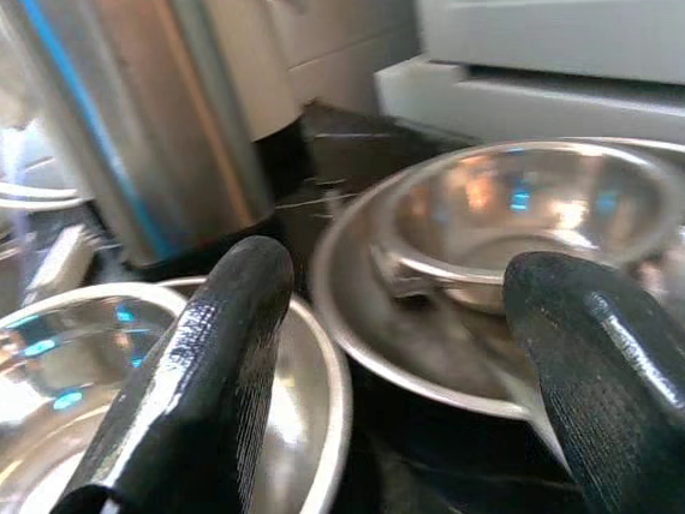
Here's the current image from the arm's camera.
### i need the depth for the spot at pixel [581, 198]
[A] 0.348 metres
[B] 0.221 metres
B

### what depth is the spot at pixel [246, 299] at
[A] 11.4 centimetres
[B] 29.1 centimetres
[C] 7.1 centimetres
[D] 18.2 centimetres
C

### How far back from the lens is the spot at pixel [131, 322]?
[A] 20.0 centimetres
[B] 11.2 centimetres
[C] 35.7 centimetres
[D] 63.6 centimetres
A

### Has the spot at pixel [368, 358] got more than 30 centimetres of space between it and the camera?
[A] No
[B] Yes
A

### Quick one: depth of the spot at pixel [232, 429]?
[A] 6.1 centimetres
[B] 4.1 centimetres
A

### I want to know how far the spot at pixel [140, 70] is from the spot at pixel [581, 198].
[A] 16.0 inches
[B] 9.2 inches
B

